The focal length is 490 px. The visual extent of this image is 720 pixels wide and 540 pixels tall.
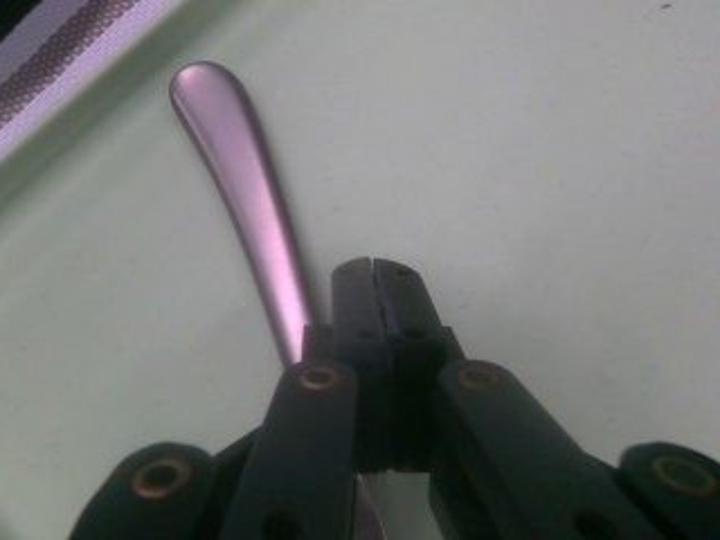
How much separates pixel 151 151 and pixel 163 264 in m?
0.030

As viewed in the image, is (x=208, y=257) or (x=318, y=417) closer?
(x=318, y=417)

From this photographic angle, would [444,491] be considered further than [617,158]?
No

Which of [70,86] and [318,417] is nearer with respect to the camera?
[318,417]

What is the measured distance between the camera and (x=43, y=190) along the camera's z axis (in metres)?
0.117

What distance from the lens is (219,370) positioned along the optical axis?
112 mm

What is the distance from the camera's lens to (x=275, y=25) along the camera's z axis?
13.3cm

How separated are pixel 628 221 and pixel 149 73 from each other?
5.04 inches

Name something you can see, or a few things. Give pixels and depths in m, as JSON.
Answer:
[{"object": "metal utensil handle", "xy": [241, 169], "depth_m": 0.121}]

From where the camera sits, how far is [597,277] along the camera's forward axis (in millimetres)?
122

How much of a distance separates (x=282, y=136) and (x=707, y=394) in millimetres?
118

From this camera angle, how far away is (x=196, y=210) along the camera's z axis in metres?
0.120

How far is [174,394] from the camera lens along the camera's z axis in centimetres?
11.0

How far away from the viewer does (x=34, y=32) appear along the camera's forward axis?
0.133m

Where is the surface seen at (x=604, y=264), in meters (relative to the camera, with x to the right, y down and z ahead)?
(0.059, -0.001, 0.122)

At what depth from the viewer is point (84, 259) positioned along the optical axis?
11.5cm

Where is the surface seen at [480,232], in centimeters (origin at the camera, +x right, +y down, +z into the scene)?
(2.9, -0.9, 12.3)

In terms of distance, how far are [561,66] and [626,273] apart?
58 millimetres
